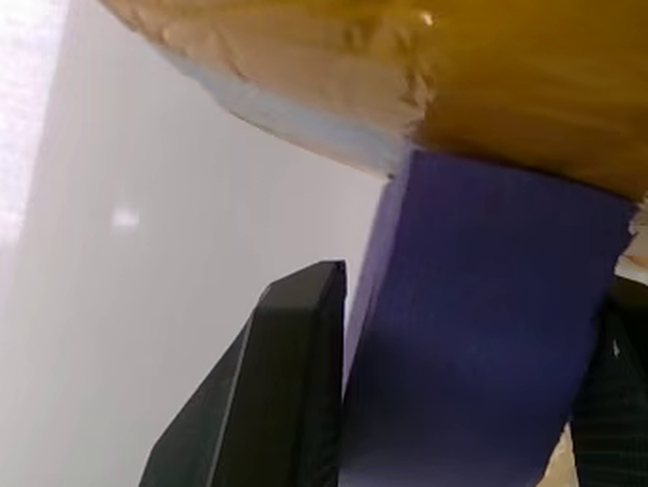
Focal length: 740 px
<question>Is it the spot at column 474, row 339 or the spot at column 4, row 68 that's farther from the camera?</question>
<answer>That's the spot at column 4, row 68.</answer>
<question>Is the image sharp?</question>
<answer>No, it looks soft and somewhat blurry.</answer>
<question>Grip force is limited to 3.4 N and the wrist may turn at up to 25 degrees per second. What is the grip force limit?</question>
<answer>3.4 N</answer>
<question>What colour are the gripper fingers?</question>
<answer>Black</answer>
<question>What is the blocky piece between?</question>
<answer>It is between the two black gripper fingers.</answer>
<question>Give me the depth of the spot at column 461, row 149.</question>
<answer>Estimated at 76 mm.</answer>
